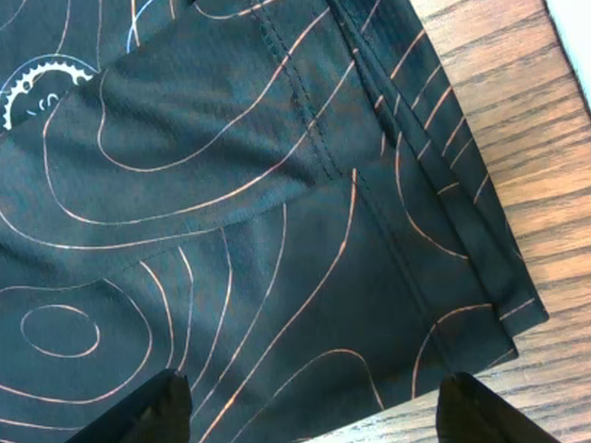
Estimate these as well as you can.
Q: Which one is more in the foreground, the surface at column 176, row 82 or the surface at column 99, row 252?
(1) the surface at column 99, row 252
(2) the surface at column 176, row 82
A: (2)
Q: Measure the surface at column 26, row 419 to the surface at column 99, row 252, straight line.
(1) 0.124 m
(2) 0.047 m
(3) 0.029 m
(4) 0.076 m
A: (4)
Q: I'd like the distance from the camera to the surface at column 26, row 419.
(1) 0.128 m
(2) 0.182 m
A: (2)
